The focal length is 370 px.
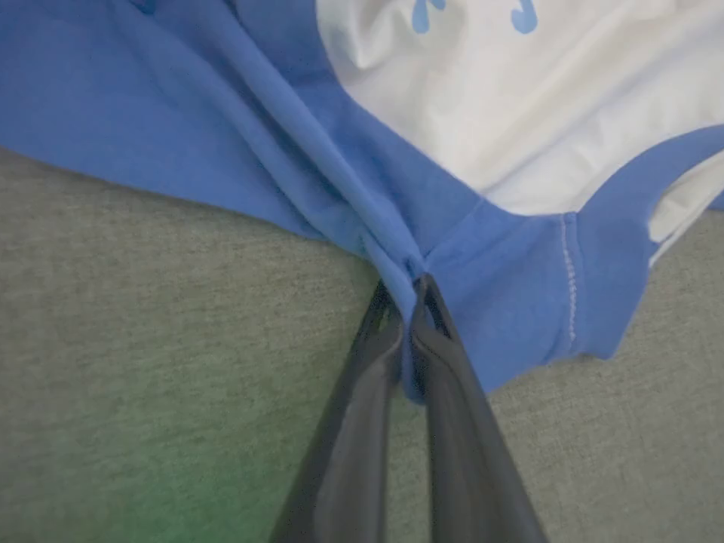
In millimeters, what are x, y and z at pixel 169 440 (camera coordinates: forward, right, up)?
(90, -45, -40)

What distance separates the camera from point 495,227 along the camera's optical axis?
113 millimetres

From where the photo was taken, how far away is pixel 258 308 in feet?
0.320

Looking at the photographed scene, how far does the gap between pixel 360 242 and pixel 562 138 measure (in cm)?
8.2

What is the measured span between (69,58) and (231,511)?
120 mm

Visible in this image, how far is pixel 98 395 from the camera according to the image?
89 millimetres

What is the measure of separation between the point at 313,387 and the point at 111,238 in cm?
6.3

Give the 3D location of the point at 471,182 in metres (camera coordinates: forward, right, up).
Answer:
(0.111, 0.034, 0.028)

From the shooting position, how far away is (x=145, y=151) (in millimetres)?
100

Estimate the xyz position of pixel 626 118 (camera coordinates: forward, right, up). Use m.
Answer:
(0.128, 0.101, 0.059)

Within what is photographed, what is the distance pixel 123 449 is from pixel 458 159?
0.115 meters

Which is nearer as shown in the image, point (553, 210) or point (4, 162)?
point (4, 162)

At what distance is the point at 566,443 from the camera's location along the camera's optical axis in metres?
0.107

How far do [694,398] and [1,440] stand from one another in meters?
0.202

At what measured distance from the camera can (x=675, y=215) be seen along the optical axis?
0.385 ft

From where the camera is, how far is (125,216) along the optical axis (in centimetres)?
9.7

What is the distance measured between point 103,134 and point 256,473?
0.094 meters

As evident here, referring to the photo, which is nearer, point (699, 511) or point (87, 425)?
point (87, 425)

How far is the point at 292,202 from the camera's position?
0.344ft

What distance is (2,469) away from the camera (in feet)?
0.275

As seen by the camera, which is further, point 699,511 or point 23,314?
point 699,511
